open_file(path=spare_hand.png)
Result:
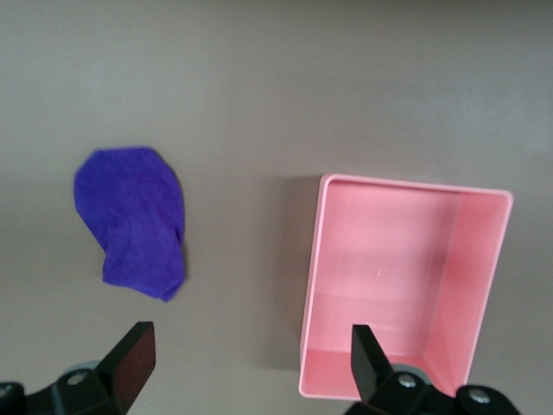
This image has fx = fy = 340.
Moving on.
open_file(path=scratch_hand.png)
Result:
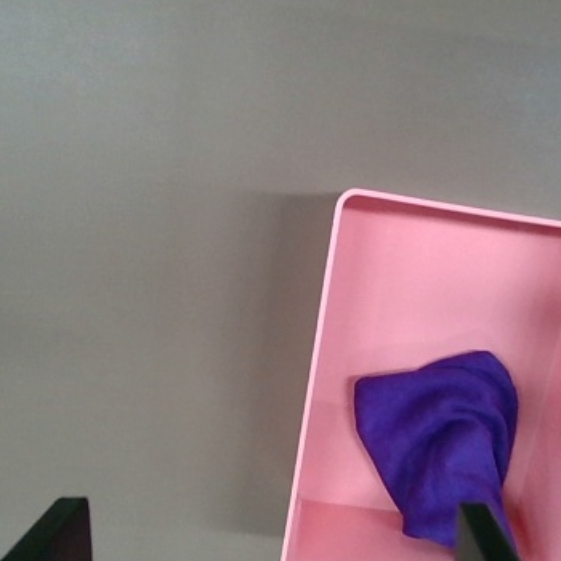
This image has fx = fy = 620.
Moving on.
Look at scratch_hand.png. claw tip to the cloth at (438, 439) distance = 16.9 inches.
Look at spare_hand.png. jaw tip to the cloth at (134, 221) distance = 15.8 inches.
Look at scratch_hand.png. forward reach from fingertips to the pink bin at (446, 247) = 15.6 inches.
